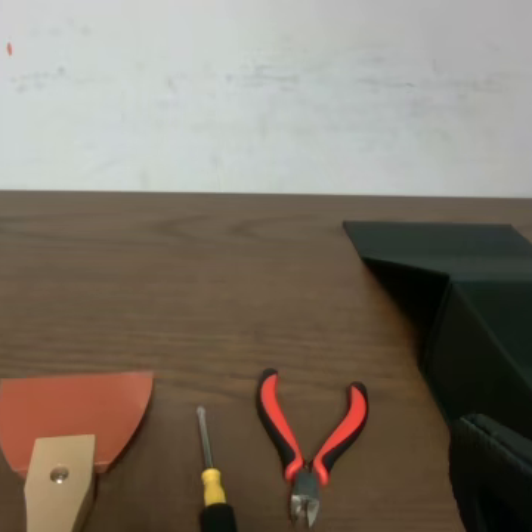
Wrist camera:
How deep is the screwdriver relative to the fingertips, in the gripper's pointing direction?
Options: 21.8 centimetres | 45.5 centimetres | 10.4 centimetres
-> 10.4 centimetres
How far in front of the tool tip does the wooden handle sit along the gripper's axis, ignoring sideways offset?
Options: 16.0 centimetres | 10.9 centimetres
-> 10.9 centimetres
Side of the wooden handle with respect to the end effector: left or right?
Options: left | right
-> left
Camera frame question: should the TCP go up or down to point at the wooden handle?
Options: down | up
-> down
